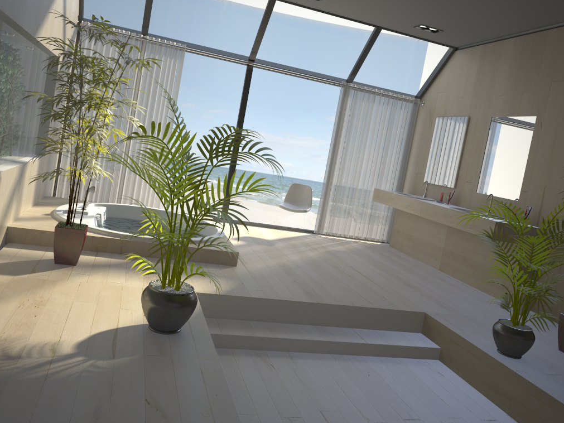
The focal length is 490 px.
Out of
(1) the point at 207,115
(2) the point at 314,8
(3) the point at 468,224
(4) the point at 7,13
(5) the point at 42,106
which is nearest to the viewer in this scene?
(4) the point at 7,13

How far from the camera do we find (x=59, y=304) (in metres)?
2.79

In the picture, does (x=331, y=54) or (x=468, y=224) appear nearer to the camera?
(x=468, y=224)

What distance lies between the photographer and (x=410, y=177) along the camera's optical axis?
694 centimetres

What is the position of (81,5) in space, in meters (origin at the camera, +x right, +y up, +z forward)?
(-2.25, 2.31, 5.40)

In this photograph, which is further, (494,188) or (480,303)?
(494,188)

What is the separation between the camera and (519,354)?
3249mm

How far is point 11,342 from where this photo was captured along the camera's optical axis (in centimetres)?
226

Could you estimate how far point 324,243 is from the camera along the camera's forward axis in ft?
20.6

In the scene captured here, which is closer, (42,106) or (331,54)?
(42,106)

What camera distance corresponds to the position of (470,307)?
442 cm

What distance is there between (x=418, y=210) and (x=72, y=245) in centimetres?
378

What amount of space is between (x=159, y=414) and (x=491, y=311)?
3.37 metres

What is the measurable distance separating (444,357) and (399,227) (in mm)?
3243

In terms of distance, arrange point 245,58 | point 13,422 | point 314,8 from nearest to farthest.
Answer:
point 13,422, point 314,8, point 245,58

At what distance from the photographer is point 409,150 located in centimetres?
690

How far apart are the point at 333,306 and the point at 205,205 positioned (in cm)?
155

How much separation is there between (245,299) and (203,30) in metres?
14.0

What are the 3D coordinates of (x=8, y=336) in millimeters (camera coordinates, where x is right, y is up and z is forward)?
(-1262, -575, 2311)

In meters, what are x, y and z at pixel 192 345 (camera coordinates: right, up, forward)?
(-0.46, -0.69, 2.58)

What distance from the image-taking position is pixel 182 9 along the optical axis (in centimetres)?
1542

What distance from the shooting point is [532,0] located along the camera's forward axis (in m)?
4.26

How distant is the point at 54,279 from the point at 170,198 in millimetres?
1211
